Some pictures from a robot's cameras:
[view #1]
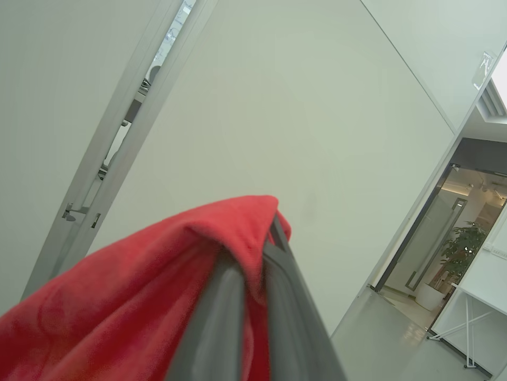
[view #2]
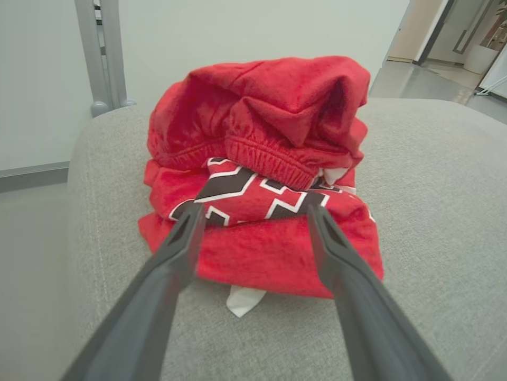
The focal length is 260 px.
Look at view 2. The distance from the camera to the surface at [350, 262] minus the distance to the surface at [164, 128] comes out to -10.1 centimeters.
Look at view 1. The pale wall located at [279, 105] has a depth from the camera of 61.0 centimeters.
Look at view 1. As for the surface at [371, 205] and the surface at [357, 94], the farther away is the surface at [371, 205].
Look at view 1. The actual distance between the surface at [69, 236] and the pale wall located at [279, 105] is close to 53.5 centimeters.
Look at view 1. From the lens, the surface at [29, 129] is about 42.8 centimeters away.
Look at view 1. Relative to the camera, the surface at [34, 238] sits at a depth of 48.2 centimeters.
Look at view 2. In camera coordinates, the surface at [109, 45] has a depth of 54.5 centimeters.
